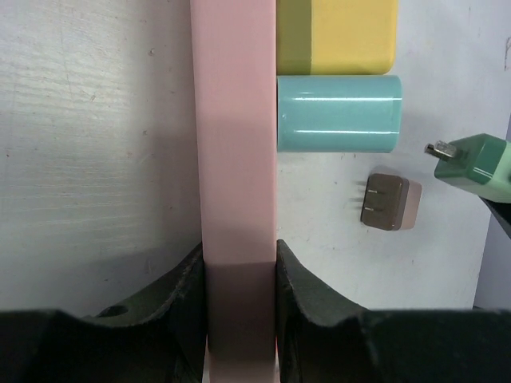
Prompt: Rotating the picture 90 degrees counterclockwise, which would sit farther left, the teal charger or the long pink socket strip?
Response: the long pink socket strip

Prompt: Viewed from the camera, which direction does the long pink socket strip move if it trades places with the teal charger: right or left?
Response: right

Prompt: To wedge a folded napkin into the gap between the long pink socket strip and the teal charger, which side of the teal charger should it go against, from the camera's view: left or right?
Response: left

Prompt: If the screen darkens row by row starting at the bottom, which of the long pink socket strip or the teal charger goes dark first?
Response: the teal charger

